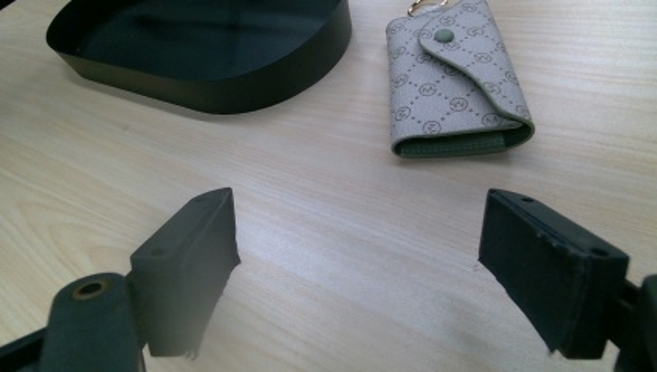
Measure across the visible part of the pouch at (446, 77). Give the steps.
Physical size ≈ 6.2 cm
Edge pixels: (390, 81), (515, 74)
Apparent size = √((515 - 390)² + (81 - 74)²) = 125 px
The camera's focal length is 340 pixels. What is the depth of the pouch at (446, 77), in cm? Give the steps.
Distance = focal length × physical size / apparent size = 340 × 6.2 / 125 = 16.9 cm
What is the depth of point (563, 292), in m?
0.07
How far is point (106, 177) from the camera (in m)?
0.22
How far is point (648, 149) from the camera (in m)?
0.15
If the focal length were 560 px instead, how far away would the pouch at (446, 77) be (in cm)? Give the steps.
Distance = focal length × physical size / apparent size = 560 × 6.2 / 125 = 27.8 cm
